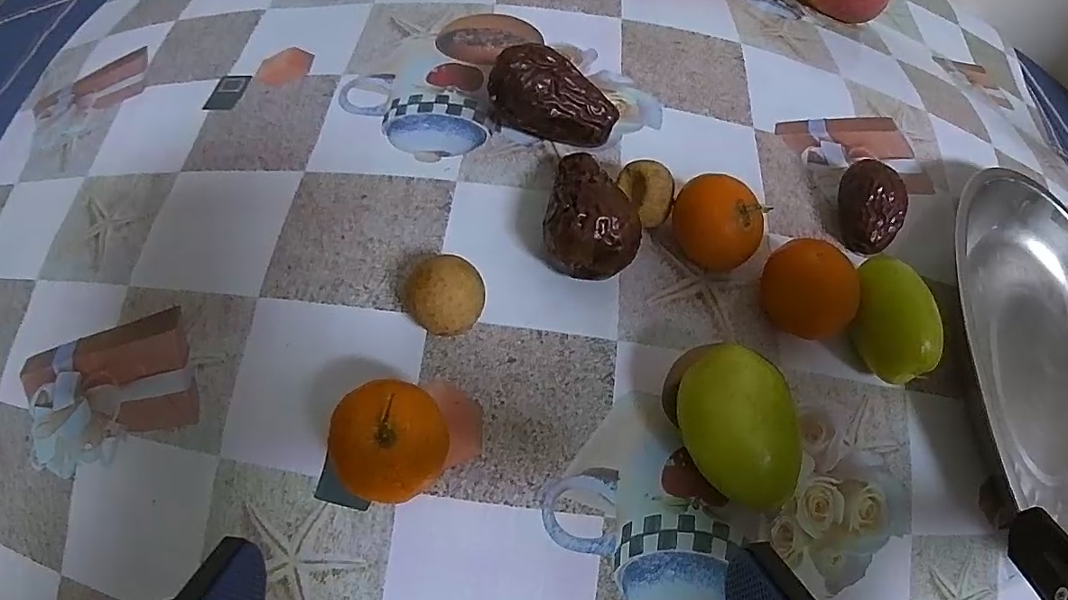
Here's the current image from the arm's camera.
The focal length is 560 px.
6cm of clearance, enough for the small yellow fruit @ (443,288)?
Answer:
yep
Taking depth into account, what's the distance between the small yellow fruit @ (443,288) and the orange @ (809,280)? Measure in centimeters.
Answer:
12.7cm
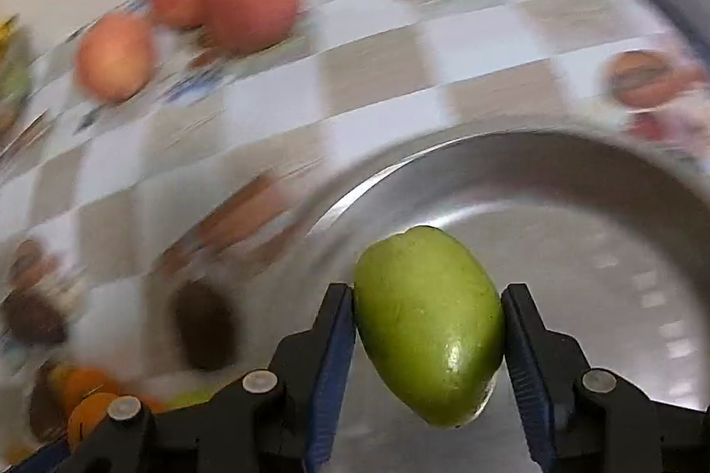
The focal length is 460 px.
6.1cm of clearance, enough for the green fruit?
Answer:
yep
